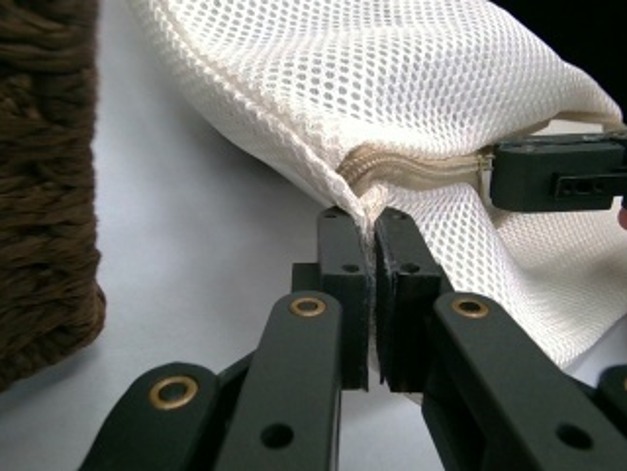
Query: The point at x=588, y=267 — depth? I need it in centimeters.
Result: 19.6 centimeters
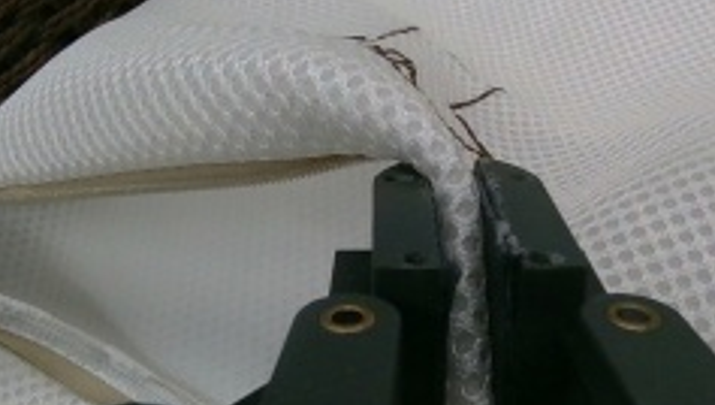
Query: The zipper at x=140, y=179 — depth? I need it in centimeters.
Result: 13.0 centimeters
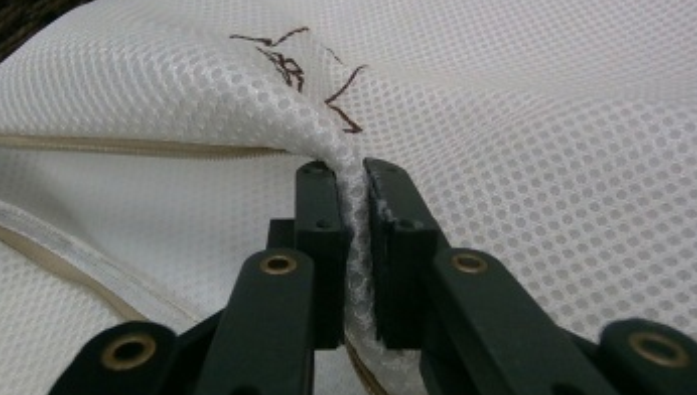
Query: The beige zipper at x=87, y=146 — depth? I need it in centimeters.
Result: 13.0 centimeters
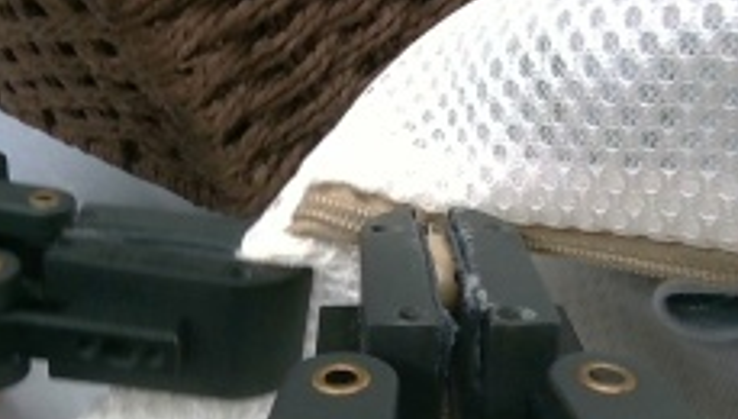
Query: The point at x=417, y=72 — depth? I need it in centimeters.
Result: 10.5 centimeters
